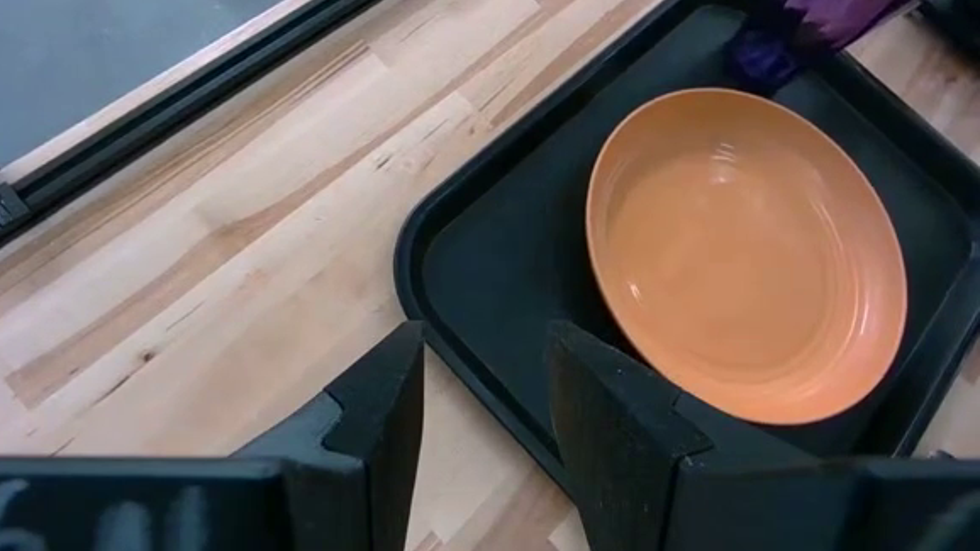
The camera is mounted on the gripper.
forward distance from the fingertips along the approach axis to the tray at [492, 253]:
27 cm
